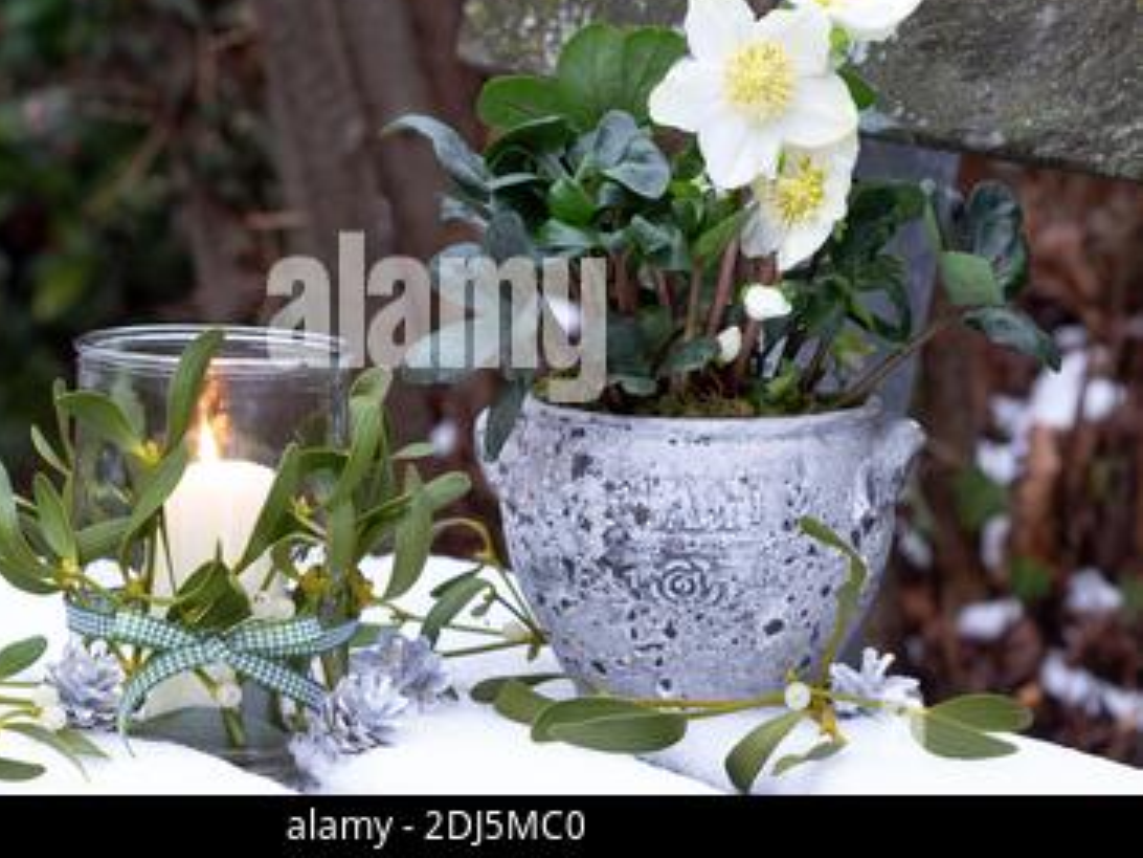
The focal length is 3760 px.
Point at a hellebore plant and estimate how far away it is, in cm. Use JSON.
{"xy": [733, 190], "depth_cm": 148.3}
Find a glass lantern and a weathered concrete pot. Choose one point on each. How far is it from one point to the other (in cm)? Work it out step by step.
Glass lantern: at (218, 463), depth: about 153.6 cm
Weathered concrete pot: at (695, 539), depth: about 149.0 cm
Offset in the image plane: about 19.4 cm
Depth offset = 153.6 - 149.0 = 4.6 cm
Total distance = sqrt(offset in the image plane^2 + depth offset^2) = sqrt(19.4^2 + 4.6^2) = 19.9 cm
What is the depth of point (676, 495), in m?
1.487
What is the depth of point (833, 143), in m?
1.453
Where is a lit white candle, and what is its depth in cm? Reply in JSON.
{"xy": [205, 532], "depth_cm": 152.3}
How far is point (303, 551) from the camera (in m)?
1.534
